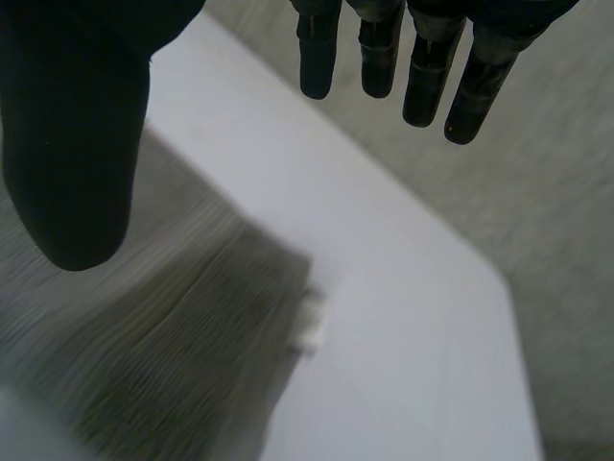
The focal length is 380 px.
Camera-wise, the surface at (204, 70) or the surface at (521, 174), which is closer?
The surface at (204, 70)
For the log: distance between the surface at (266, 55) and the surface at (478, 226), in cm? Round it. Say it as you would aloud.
Forty-eight centimetres
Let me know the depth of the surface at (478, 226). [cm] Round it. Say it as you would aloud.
Sixty-six centimetres
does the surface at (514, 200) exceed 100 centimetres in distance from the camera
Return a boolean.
False
